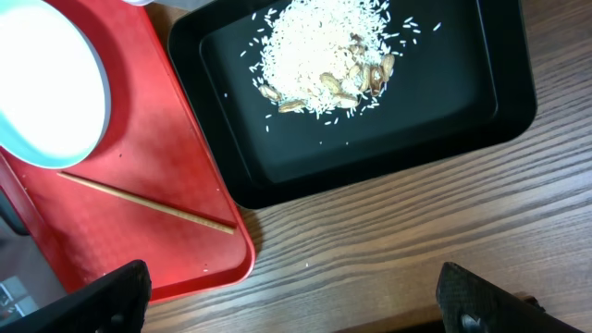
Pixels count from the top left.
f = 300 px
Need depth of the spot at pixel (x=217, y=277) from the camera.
375 millimeters
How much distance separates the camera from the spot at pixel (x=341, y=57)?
269 millimeters
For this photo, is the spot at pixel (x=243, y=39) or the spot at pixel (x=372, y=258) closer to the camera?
the spot at pixel (x=243, y=39)
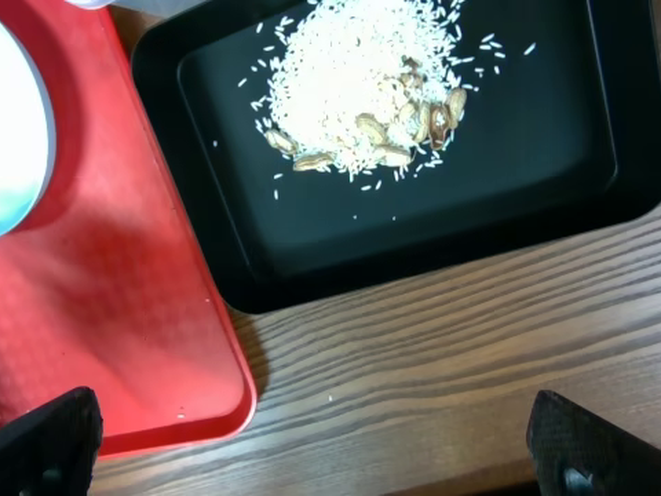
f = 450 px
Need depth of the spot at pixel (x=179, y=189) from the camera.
289 millimeters
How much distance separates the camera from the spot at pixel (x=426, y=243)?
302 millimeters
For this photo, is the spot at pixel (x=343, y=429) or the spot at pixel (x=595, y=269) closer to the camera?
the spot at pixel (x=595, y=269)
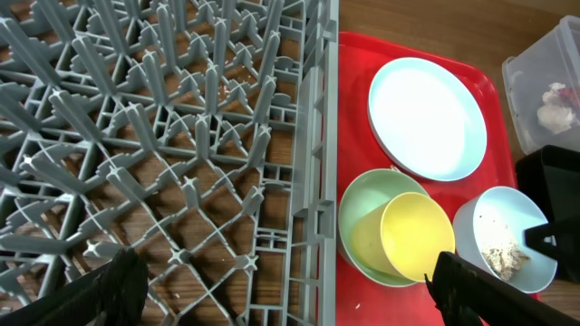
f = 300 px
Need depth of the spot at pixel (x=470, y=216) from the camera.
340 millimeters
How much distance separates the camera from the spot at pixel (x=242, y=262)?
270 millimeters
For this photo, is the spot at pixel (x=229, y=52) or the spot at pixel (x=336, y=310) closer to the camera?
the spot at pixel (x=336, y=310)
